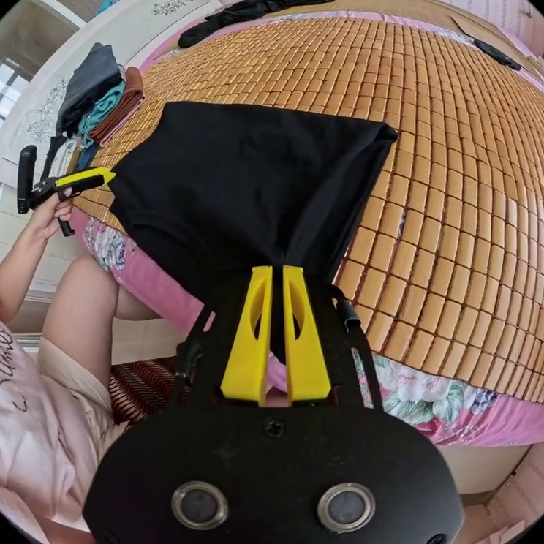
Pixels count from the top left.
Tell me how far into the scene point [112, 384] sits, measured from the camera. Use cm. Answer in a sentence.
The camera is separated from point [112, 384] by 36.4 centimeters.
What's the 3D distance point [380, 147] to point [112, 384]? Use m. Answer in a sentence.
Measured point to point, point [380, 147] and point [112, 384] are 0.692 meters apart.
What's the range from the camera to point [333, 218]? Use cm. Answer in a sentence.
The camera sees point [333, 218] at a depth of 20.5 centimeters.
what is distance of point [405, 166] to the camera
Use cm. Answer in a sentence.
The estimated depth of point [405, 166] from the camera is 20.1 centimeters.
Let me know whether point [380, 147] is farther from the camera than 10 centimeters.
Yes
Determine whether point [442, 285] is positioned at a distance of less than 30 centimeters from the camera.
Yes
